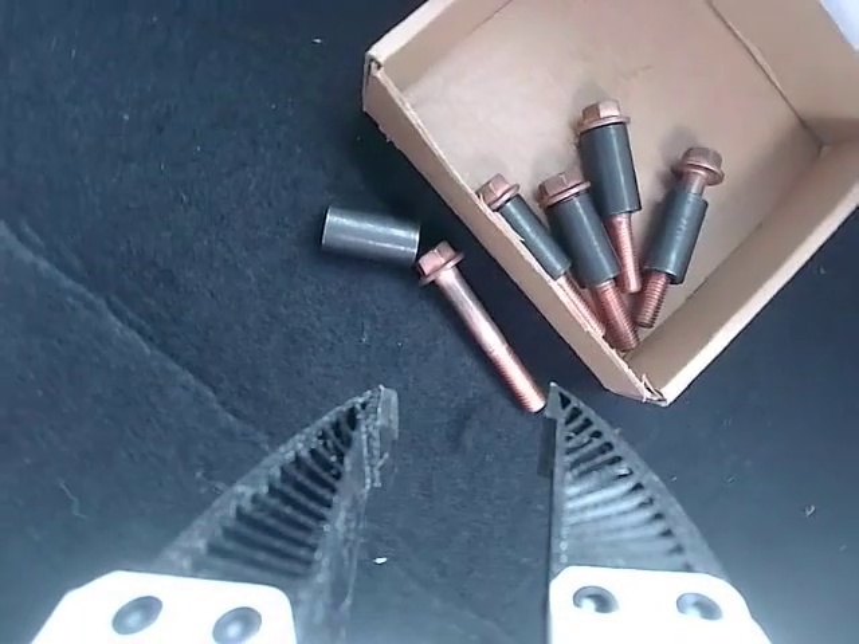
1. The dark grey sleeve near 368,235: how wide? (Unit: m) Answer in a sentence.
The breadth of the dark grey sleeve near 368,235 is about 0.017 metres.
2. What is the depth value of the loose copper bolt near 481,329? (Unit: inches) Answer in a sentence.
From the lens, the loose copper bolt near 481,329 is about 9.2 inches away.
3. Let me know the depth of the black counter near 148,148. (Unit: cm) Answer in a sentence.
Looking through the camera, the black counter near 148,148 is about 22.1 centimetres away.
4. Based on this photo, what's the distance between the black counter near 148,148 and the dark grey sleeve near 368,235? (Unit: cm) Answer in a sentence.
The Euclidean distance from the black counter near 148,148 to the dark grey sleeve near 368,235 measures 8.6 centimetres.
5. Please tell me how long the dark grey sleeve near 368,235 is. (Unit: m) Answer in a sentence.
Lengthwise, the dark grey sleeve near 368,235 comes in at around 0.035 metres.
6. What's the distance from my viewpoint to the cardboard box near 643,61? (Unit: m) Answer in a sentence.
In camera coordinates, the cardboard box near 643,61 has a depth of 0.252 metres.
